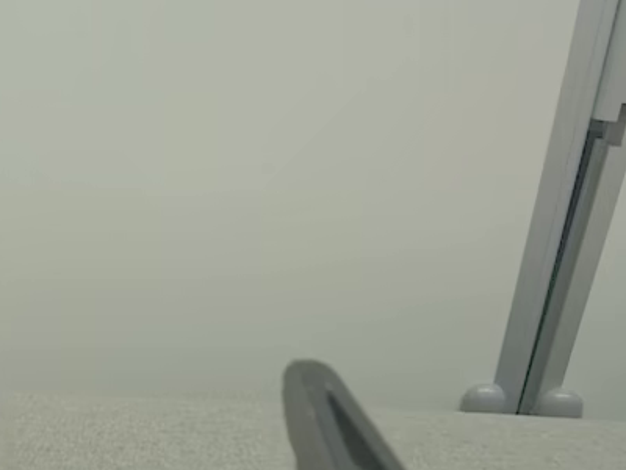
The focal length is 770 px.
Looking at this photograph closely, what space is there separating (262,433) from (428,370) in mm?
385

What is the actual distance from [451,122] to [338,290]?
171 millimetres

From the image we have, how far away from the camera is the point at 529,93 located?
2.257 ft

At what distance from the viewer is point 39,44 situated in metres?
0.63

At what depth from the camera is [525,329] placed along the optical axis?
758mm

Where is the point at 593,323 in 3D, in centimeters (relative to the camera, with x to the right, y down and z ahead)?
(25.3, 8.3, 76.1)

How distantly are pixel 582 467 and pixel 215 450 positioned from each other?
0.18 meters

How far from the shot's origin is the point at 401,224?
2.334 feet

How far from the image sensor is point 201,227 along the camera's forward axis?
2.274 ft

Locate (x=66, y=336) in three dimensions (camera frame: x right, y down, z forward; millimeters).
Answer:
(-235, 95, 712)

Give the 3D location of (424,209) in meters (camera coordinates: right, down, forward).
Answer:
(0.094, -0.021, 0.709)

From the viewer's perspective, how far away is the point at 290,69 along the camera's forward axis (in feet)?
2.17

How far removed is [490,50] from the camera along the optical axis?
67.4cm

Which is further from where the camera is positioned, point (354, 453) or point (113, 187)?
point (113, 187)

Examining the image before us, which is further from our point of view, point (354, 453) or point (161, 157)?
point (161, 157)

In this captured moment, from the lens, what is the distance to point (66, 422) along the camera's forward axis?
0.39 m

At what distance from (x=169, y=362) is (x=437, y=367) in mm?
255

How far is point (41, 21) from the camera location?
626mm

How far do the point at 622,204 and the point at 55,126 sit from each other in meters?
0.49

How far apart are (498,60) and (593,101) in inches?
3.53
